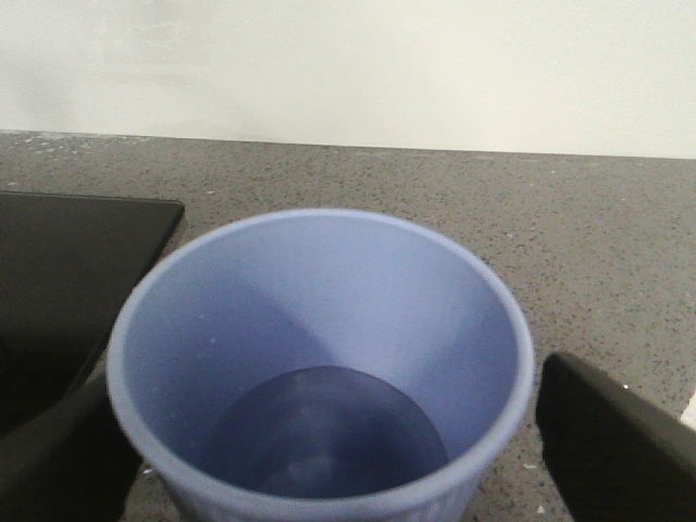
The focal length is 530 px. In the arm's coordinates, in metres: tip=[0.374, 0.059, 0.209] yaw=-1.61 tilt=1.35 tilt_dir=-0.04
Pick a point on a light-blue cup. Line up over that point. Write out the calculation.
Light-blue cup: pixel (276, 294)
Spot straight below the gripper: (357, 478)
Offset right in the image ≈ -0.020 m
Offset up in the image ≈ 0.033 m
Image right, in the arm's axes = (cos(yaw), sin(yaw)) = (cos(-1.61), sin(-1.61)) = (-0.039, -0.999)
Image up, in the arm's axes = (-sin(yaw), cos(yaw)) = (0.999, -0.039)
Move = offset right · image right + offset up · image up = -0.020 · (-0.039, -0.999) + 0.033 · (0.999, -0.039) = (0.034, 0.019) m
Target = tip + move = (0.374, 0.059) + (0.034, 0.019) = (0.408, 0.078) m
Length of the move = √(0.034² + 0.019²) = 0.039 m
Lined up to begin with (within 0.02 m)? 0.039 ≥ 0.02, so no
